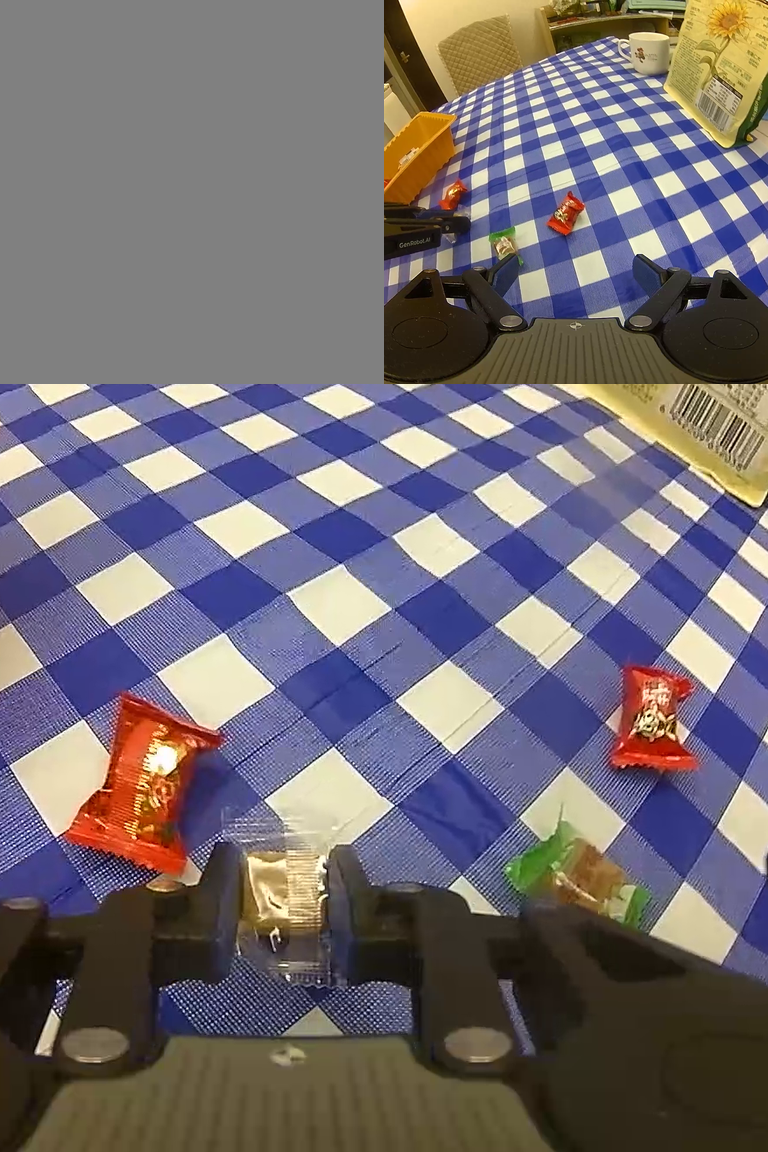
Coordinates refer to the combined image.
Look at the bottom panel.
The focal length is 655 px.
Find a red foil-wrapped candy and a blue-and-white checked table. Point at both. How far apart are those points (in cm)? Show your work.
Red foil-wrapped candy: pixel (144, 785), depth ≈ 16.9 cm
Blue-and-white checked table: pixel (393, 566), depth ≈ 24.5 cm
Offset across the image ≈ 10.7 cm
Depth offset = 24.5 − 16.9 = 7.6 cm
Distance = √(offset across the image² + depth offset²) = √(10.7² + 7.6²) = 13.1 cm
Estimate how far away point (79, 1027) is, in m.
0.06
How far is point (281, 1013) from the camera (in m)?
0.15
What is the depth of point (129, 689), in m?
0.20
